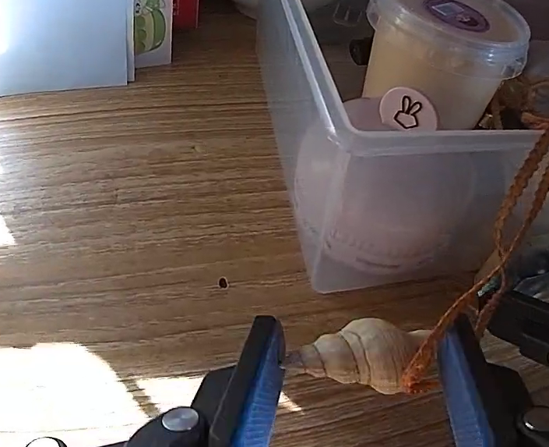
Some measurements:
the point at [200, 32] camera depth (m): 0.290
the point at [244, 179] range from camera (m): 0.220
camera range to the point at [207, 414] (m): 0.091
